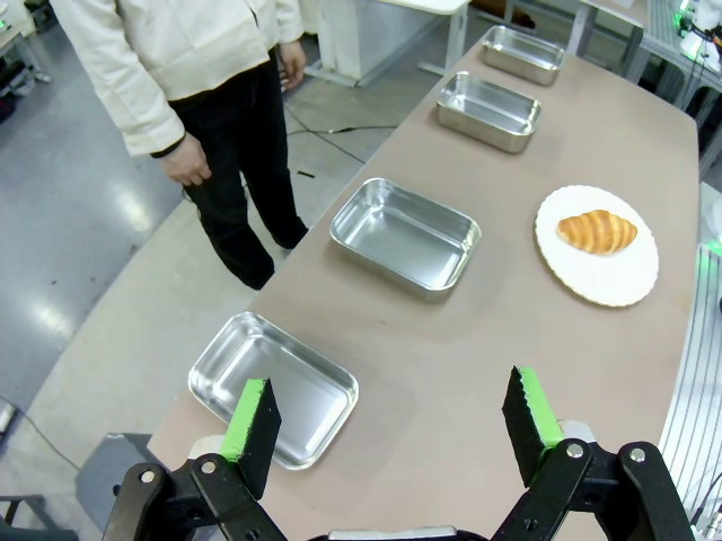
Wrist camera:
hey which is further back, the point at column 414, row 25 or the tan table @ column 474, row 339 the point at column 414, row 25
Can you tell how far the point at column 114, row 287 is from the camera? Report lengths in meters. around 1.643 m
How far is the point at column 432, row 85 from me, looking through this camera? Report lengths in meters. around 2.153 m
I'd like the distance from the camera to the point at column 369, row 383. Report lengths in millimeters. around 495 mm
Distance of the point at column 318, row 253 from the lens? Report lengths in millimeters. around 589 mm
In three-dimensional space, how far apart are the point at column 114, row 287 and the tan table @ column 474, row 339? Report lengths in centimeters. around 170.3 cm
